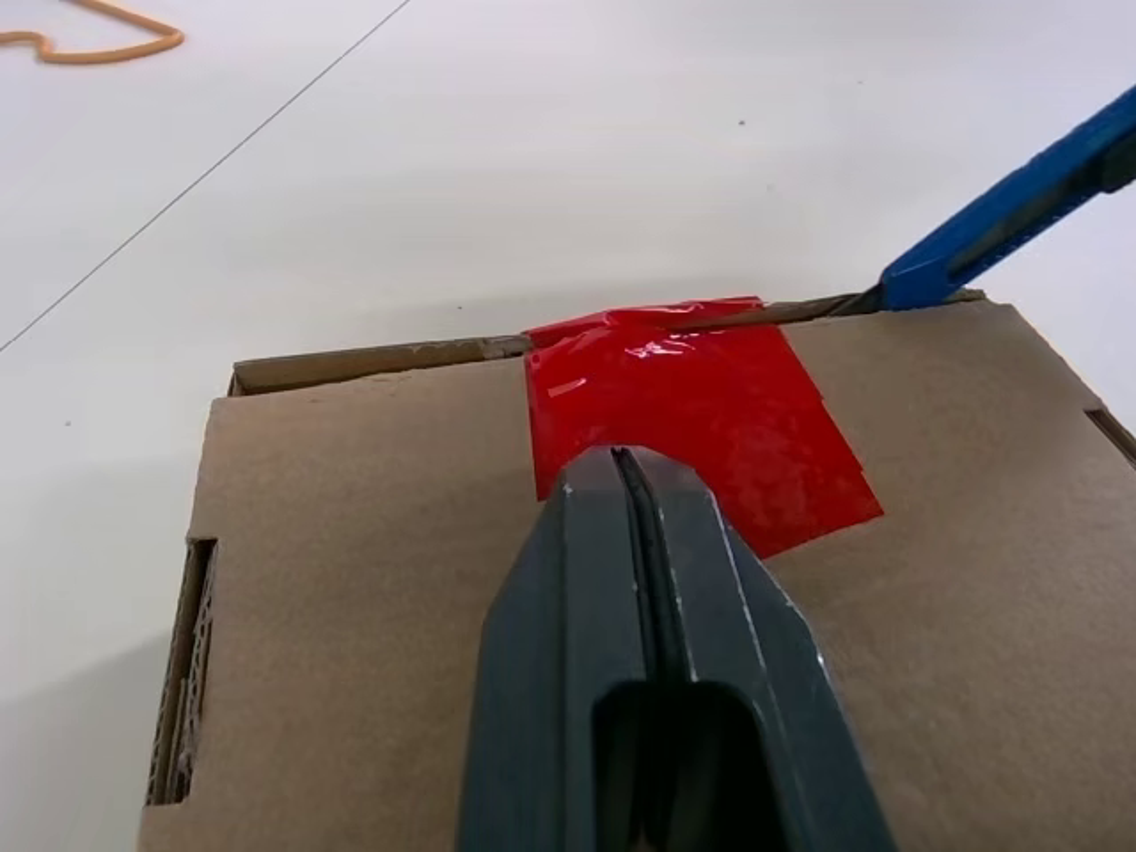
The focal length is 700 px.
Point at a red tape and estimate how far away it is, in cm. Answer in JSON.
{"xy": [723, 400], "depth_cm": 12.3}
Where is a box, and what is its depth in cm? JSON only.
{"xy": [364, 506], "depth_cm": 10.9}
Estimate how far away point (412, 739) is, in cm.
8.5
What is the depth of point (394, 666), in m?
0.091
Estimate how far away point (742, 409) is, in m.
0.123
